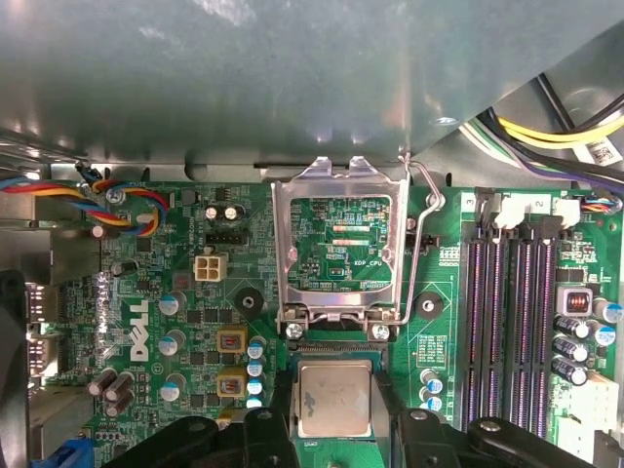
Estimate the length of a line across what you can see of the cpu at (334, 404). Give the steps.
Actual span ≈ 3.3 cm
Edges: (334, 360), (334, 437)
Span in the image = 437 - 360 = 77 px
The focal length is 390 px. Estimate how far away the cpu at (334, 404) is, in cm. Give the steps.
Distance = focal length * actual span / span in the image = 390 * 3.3 / 77 = 16.7 cm
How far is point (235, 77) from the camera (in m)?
0.065
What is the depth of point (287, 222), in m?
0.140
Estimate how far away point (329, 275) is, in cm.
16.1
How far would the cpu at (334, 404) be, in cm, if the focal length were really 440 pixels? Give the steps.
Distance = focal length * actual span / span in the image = 440 * 3.3 / 77 = 18.9 cm
